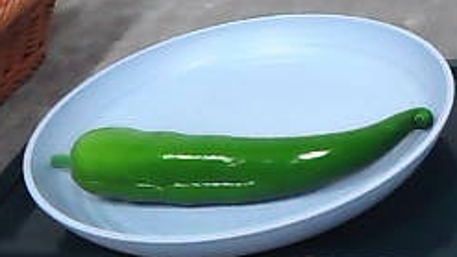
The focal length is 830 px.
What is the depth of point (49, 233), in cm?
37.2
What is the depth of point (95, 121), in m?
0.42
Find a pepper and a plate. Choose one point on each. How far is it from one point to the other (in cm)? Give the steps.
Pepper: at (113, 161), depth ≈ 35.9 cm
Plate: at (278, 74), depth ≈ 44.9 cm
Offset in the image plane ≈ 8.3 cm
Depth offset = 44.9 − 35.9 = 9.0 cm
Total distance = √(offset in the image plane² + depth offset²) = √(8.3² + 9.0²) = 12.2 cm
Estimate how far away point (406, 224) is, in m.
0.34
